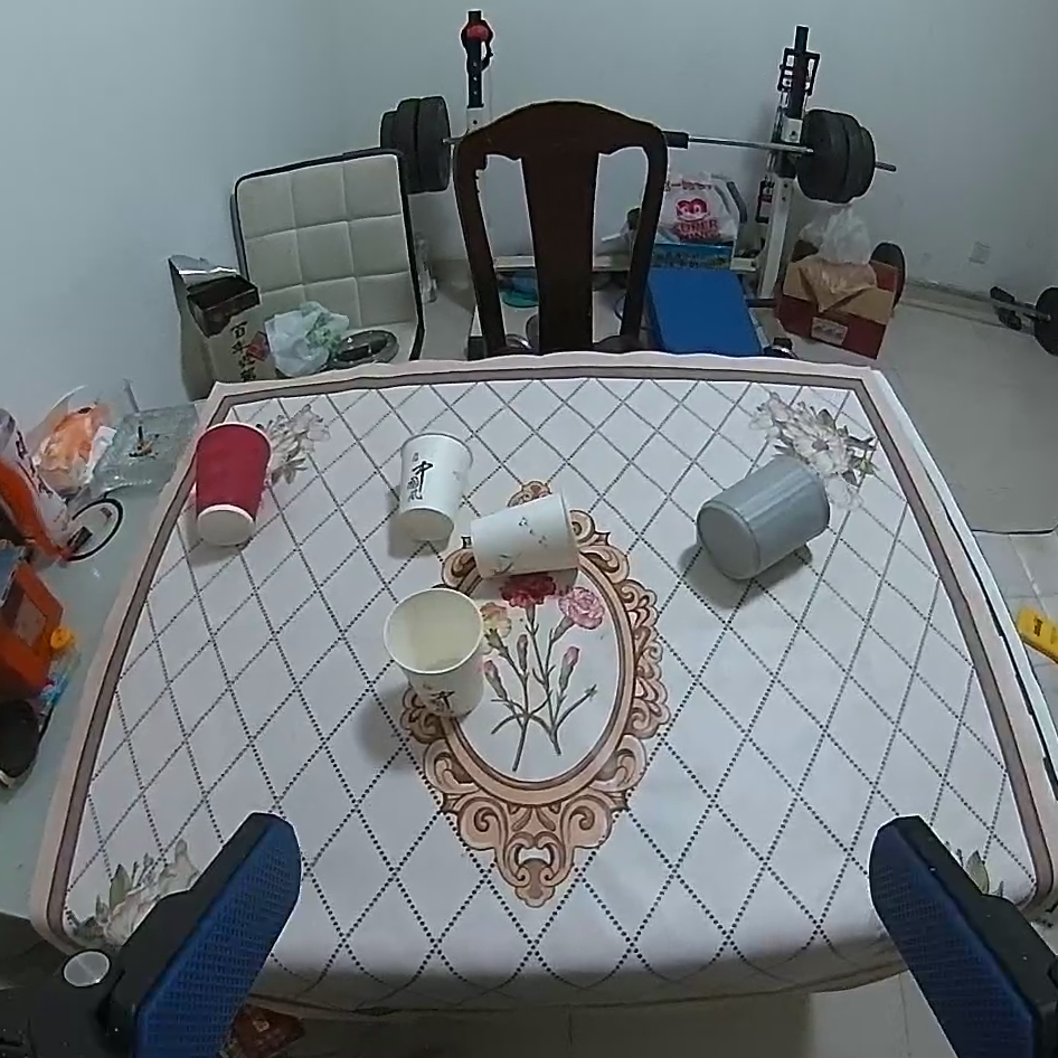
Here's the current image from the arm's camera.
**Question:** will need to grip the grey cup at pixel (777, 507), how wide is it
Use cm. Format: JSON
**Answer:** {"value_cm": 7.6}

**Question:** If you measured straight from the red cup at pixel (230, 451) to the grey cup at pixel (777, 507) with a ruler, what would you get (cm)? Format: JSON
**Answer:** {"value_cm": 54.2}

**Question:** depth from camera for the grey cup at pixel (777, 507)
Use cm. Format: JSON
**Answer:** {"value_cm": 58.1}

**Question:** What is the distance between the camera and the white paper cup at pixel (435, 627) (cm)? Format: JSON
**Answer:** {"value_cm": 49.5}

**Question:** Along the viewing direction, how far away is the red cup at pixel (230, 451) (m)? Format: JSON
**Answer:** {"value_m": 0.633}

